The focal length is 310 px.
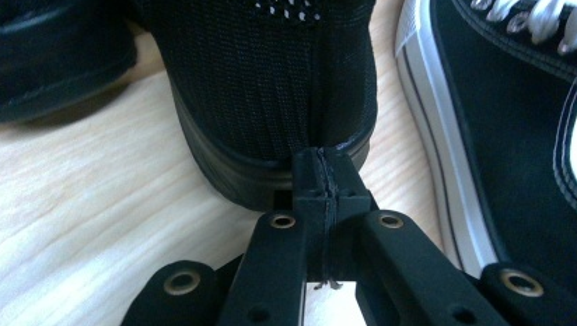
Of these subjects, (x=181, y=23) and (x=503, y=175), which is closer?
(x=181, y=23)

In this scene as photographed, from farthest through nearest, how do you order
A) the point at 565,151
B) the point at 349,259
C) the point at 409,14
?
the point at 409,14 → the point at 565,151 → the point at 349,259

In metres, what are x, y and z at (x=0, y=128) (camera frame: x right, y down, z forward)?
(-0.140, -0.017, 0.147)

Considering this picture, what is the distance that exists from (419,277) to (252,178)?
0.065 meters

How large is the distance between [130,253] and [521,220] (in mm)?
156

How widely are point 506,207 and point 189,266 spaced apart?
119 millimetres

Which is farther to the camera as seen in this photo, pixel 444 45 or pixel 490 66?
pixel 444 45

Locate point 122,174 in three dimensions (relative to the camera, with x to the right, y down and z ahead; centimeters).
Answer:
(-7.9, 0.5, 14.5)

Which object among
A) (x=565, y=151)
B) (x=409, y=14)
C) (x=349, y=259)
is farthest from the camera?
(x=409, y=14)

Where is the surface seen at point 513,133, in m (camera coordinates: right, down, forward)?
(0.093, -0.012, 0.124)

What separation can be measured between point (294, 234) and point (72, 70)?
4.73 inches

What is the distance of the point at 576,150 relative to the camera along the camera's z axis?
108 millimetres

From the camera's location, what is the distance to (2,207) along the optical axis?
13.2 cm

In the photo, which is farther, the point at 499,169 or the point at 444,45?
the point at 444,45

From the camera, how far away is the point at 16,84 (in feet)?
0.386

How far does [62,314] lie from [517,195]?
181 mm

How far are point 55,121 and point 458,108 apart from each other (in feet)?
0.653

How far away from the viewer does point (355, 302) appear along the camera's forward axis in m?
0.131

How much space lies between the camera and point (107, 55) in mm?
135

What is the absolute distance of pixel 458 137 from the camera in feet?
0.462

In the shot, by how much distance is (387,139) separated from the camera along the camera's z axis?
0.560ft

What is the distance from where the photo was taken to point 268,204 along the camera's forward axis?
0.125 m

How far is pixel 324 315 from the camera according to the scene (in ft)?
0.418
